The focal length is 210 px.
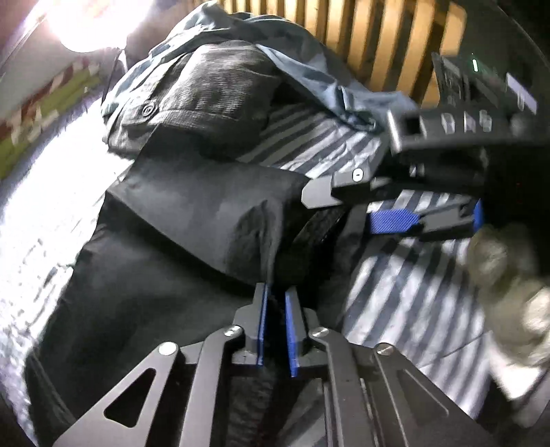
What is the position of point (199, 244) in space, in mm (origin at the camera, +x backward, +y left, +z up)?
(-137, 51, -7)

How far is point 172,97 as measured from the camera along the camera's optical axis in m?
0.182

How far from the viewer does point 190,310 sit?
0.434ft

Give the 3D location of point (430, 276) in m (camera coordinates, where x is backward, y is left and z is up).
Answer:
(-0.155, -0.143, -0.039)

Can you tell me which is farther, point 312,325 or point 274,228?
point 274,228

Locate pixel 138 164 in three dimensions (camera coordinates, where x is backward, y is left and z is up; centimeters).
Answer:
(-18.5, 14.8, 7.5)

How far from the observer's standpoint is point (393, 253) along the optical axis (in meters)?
0.170

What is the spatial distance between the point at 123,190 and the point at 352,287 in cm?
22.5

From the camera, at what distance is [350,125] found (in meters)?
0.259

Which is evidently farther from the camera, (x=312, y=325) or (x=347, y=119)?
(x=347, y=119)

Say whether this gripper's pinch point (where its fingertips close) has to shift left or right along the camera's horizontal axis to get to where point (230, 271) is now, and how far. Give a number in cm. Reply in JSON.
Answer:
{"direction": "left", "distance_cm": 2.8}

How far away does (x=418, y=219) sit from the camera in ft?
0.461

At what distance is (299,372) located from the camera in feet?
0.213

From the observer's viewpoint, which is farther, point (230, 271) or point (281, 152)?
point (281, 152)

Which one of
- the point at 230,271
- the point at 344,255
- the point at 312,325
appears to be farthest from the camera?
the point at 344,255

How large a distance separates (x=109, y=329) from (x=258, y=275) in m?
0.127

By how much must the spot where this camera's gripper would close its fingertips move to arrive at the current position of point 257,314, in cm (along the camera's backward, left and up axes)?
(3.9, 0.8, -0.2)

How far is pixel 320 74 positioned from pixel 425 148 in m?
0.284

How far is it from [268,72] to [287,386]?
33.6cm

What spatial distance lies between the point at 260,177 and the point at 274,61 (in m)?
0.218

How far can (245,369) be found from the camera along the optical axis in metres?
0.066

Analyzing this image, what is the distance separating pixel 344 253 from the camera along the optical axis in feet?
0.539

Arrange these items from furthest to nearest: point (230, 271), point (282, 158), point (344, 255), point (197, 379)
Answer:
point (282, 158) → point (344, 255) → point (230, 271) → point (197, 379)

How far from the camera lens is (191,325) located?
0.127 metres

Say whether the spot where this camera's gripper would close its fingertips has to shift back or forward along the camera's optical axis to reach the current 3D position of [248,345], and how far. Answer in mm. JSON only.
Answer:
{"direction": "back", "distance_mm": 57}

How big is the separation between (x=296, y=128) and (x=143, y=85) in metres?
0.228

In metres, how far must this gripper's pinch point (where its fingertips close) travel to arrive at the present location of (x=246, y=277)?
0.019
